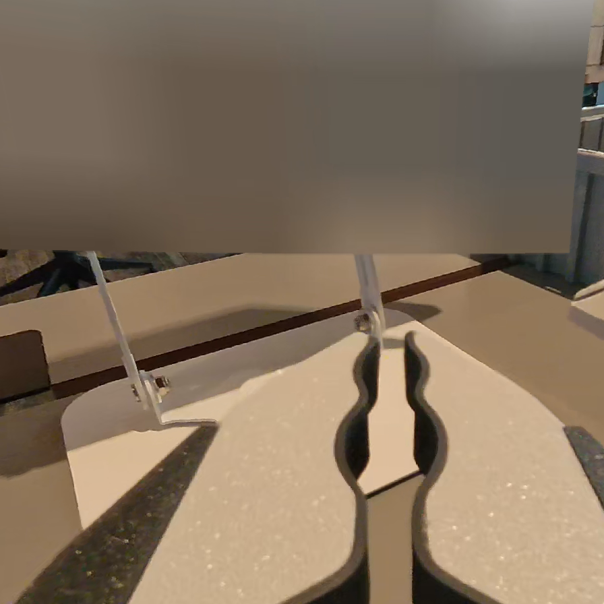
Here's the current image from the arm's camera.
Say the depth of pixel <280, 285>. Use metres. No need to be exact.
0.47 m
What's the depth of pixel <389, 296> in this frame, in metres? No need to be exact.
0.43 m
Along the viewing direction, how far away is pixel <521, 506>, in metres? No need to be exact.
0.07 m
How far off is pixel <405, 585> from whoever took this picture, in metres? No need to be exact.
0.19 m
Pixel <427, 272> is less than 0.71 m from camera, true? (yes/no)
yes
How far does pixel <345, 427> lie from the point of view of this shot, in metres? No need to be exact.
0.09 m
What's the camera's distance to pixel <566, 511>, in metres? No need to be exact.
0.07 m
I'd like to know the distance between pixel <427, 272> and pixel <280, 285>. Use metres. No need to be exact.
0.13 m
